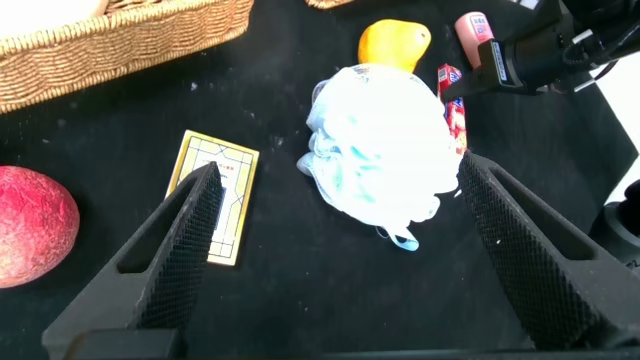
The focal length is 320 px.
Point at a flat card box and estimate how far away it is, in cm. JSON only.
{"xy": [237, 205], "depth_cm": 26.4}
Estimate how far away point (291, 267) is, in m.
0.285
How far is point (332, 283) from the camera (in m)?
0.296
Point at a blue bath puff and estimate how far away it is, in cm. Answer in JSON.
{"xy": [385, 140], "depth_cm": 24.9}
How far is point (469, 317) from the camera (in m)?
0.351
